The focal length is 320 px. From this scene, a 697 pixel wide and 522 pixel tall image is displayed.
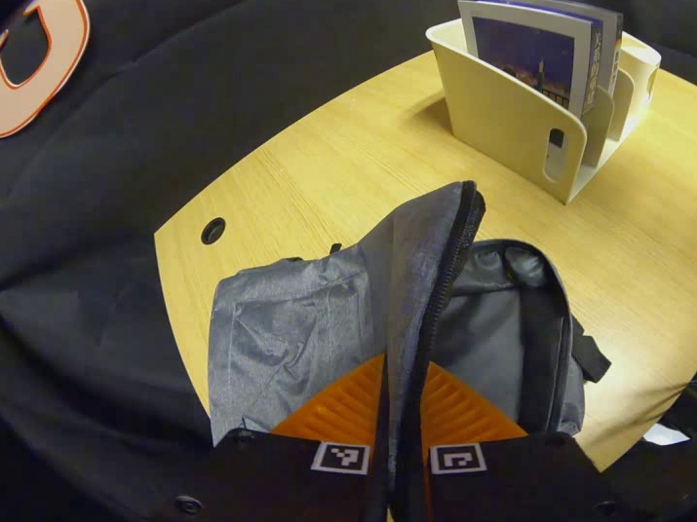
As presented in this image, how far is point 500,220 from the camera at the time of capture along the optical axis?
330 mm

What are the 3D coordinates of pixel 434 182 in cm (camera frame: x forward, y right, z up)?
(38.8, 11.2, 11.8)

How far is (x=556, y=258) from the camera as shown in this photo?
0.929 feet

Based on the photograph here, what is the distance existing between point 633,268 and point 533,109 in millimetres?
229

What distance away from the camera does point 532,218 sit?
31.4 centimetres

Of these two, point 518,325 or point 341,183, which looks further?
point 341,183

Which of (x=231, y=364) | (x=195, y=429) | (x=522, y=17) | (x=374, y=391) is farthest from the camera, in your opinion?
(x=195, y=429)

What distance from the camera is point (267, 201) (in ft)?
1.571

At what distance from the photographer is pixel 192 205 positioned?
1.823ft

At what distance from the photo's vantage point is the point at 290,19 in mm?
377

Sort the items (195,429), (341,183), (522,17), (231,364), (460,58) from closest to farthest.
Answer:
(522,17) → (460,58) → (231,364) → (341,183) → (195,429)

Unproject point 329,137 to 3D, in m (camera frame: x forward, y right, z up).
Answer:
(0.503, -0.038, 0.241)

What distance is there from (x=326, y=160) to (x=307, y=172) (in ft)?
0.125

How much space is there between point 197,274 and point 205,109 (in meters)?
0.318

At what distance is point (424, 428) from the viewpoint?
0.087 meters

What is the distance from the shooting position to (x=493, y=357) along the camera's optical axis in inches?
9.81

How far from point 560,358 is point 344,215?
1.047 ft

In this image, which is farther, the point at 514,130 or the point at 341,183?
the point at 341,183

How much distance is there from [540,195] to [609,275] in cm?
14.3

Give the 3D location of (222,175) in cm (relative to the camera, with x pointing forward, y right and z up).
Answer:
(56.4, -25.5, 18.4)

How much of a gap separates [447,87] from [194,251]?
0.484 meters

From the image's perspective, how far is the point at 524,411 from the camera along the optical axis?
0.681 ft
